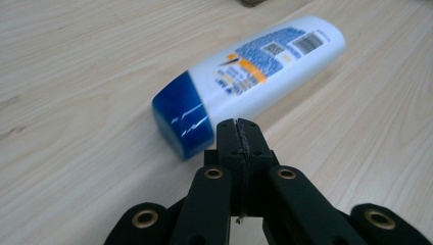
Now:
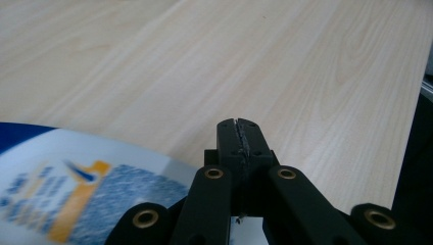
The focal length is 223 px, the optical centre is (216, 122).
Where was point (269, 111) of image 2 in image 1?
[368, 105]
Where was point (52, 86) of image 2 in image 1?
[201, 58]
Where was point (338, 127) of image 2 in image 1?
out of view
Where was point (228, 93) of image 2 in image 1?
[333, 85]
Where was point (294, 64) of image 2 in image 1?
[389, 73]
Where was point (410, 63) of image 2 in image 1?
out of view
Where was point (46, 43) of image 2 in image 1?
[196, 30]
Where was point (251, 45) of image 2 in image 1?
[350, 53]
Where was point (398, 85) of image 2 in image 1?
out of view
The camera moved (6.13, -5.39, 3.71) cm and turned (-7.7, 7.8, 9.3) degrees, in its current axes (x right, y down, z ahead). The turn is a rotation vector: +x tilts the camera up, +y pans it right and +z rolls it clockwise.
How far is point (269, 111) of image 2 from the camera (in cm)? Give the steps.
Match in image 1: (368, 105)
Lens distortion: small
With the camera's turn undone = (368, 105) rotated by (7.7, -7.8, -9.3) degrees = (324, 56)
Parallax in x = 324 - 269 = 55 px
Pixels from centre = 324 - 216 = 108 px
Depth = (focal length * move right - pixels from centre * move ahead) / parallax = (223 * 6.13 - 108 * 3.71) / 55 = (1366.99 - 400.68) / 55 = 966.31 / 55 = 17.6 cm
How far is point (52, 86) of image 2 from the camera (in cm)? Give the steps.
Match in image 1: (201, 58)
Lens distortion: small
With the camera's turn undone = (201, 58) rotated by (7.7, -7.8, -9.3) degrees = (155, 28)
Parallax in x = 155 - 52 = 103 px
Pixels from centre = 155 - 216 = -61 px
Depth = (focal length * move right - pixels from centre * move ahead) / parallax = (223 * 6.13 - (-61) * 3.71) / 103 = (1366.99 - (-226.31)) / 103 = 1593.3 / 103 = 15.5 cm
